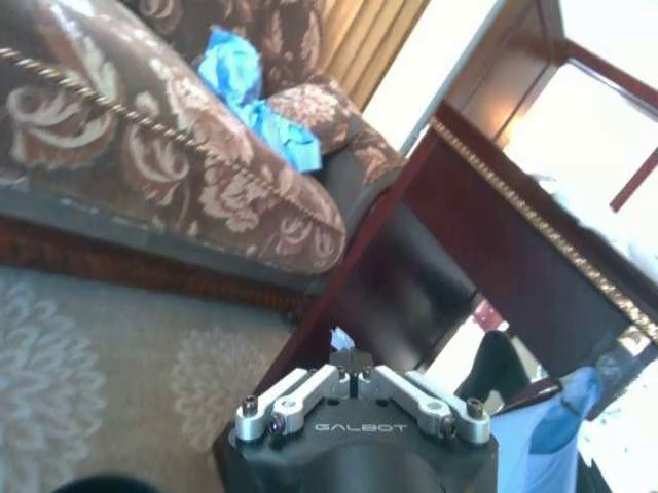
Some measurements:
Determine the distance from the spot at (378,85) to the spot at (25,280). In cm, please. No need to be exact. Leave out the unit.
278
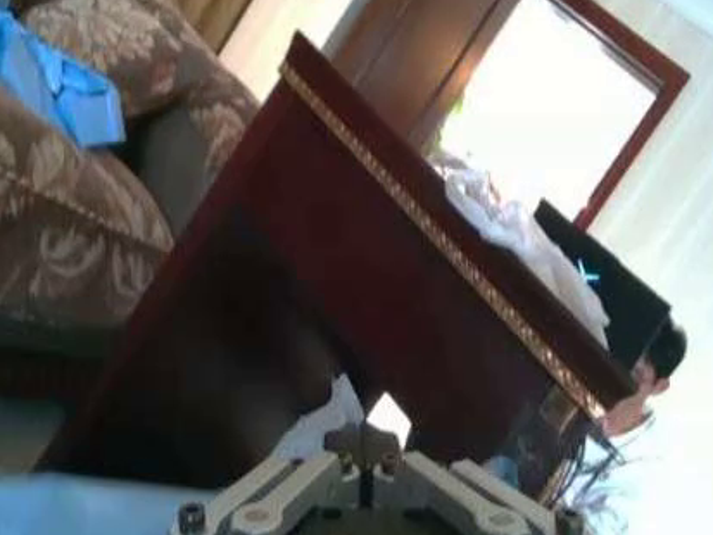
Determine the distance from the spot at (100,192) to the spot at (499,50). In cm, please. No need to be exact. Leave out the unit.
266
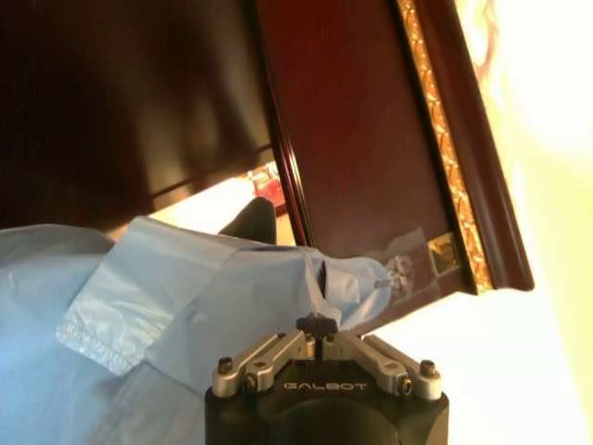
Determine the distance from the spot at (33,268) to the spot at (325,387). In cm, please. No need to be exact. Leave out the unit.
23
